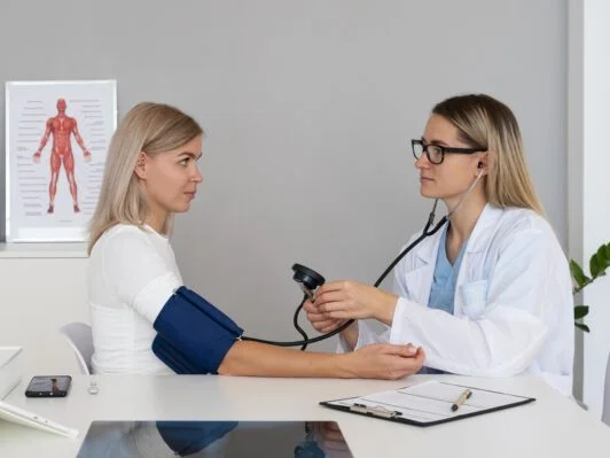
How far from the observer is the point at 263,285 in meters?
4.41

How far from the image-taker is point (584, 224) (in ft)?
13.9

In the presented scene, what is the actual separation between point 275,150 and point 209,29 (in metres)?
0.60

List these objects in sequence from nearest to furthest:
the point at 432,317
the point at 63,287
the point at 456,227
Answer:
the point at 432,317 → the point at 456,227 → the point at 63,287

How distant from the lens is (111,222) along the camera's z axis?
2654 millimetres

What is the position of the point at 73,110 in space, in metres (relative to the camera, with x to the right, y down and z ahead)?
(-0.98, -0.50, 4.33)

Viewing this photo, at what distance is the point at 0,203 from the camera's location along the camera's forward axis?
438cm

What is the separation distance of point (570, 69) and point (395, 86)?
2.48 ft

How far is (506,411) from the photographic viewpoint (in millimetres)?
1983

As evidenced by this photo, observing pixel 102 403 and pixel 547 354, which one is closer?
pixel 102 403

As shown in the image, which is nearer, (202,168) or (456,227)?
(456,227)

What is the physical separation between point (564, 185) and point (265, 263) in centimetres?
135

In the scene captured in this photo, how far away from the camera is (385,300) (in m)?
2.55

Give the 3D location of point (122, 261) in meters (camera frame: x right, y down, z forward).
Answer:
(-0.44, 0.08, 2.47)

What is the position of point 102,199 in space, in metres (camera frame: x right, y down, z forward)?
(-0.54, -0.08, 2.70)

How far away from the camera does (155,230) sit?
2.74 m

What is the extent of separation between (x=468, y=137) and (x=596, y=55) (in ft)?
5.20

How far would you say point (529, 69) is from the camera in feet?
14.5

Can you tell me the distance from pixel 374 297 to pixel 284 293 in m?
1.90

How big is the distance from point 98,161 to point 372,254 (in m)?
1.24

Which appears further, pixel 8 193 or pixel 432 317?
pixel 8 193

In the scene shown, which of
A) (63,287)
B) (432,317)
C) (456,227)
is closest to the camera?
(432,317)

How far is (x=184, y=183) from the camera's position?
2.78 metres
